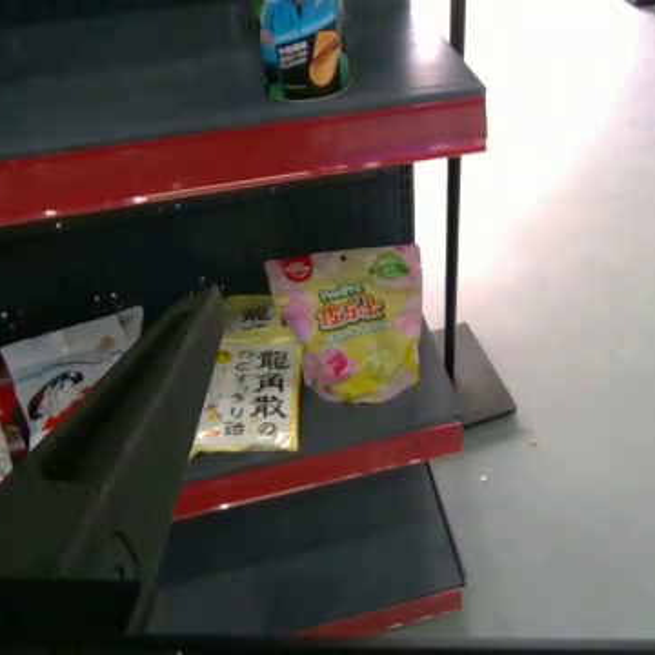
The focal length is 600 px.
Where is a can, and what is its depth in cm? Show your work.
Pixel: (302, 44)
Endpoints: (263, 52), (342, 44)
Size in pixels = √((342 - 263)² + (52 - 44)²) = 79 px
True size ≈ 5.5 cm
Depth = focal length × true size / size in pixels = 600 × 5.5 / 79 = 41.8 cm
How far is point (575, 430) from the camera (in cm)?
141.8
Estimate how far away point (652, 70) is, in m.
2.73
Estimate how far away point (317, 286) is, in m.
0.67
